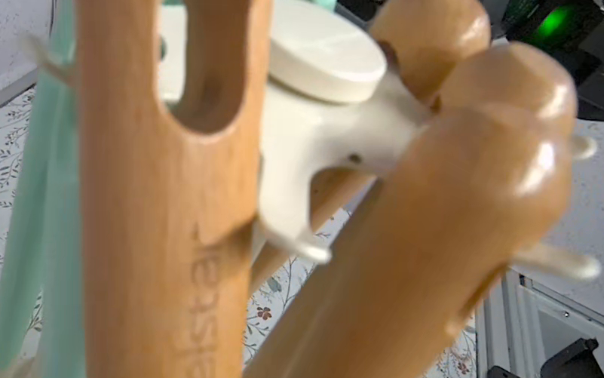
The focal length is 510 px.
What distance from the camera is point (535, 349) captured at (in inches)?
29.01

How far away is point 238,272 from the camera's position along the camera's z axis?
0.176 ft

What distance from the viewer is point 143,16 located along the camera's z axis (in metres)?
0.044

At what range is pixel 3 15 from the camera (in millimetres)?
615
